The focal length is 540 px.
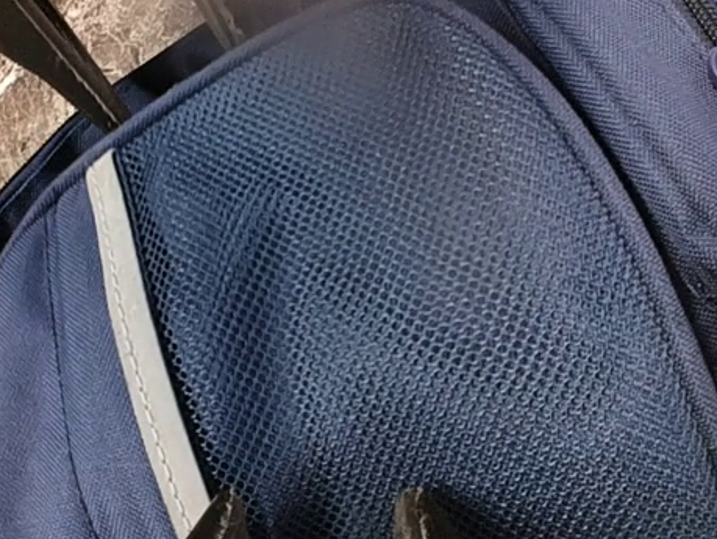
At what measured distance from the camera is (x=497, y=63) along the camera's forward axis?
0.099 metres

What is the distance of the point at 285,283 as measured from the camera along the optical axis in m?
0.104

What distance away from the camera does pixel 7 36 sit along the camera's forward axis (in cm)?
9.9

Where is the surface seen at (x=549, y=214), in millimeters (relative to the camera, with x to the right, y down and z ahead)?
(34, -10, 92)

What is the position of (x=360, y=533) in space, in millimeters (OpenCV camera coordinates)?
(1, 49, 92)

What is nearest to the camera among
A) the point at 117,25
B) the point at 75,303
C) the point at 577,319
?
the point at 577,319

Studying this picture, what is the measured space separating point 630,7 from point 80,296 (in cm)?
14.2

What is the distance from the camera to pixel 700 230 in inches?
3.50

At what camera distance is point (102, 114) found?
12.5 centimetres

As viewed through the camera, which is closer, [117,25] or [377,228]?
[377,228]

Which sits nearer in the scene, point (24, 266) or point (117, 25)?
point (24, 266)

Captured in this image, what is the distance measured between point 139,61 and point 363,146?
163 millimetres

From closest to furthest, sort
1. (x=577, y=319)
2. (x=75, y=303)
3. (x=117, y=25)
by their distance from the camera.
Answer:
(x=577, y=319), (x=75, y=303), (x=117, y=25)

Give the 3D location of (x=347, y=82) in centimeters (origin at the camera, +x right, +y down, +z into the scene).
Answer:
(-0.2, -3.9, 10.7)

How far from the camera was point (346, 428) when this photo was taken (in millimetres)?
97

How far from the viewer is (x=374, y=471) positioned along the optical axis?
0.310 feet

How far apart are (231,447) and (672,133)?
10.8cm

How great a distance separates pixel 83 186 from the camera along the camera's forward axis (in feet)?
0.398

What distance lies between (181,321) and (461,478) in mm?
63

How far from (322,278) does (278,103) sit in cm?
4.0

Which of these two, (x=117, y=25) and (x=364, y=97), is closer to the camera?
(x=364, y=97)

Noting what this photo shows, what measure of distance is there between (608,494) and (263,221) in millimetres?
84

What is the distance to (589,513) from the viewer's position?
8.1 centimetres
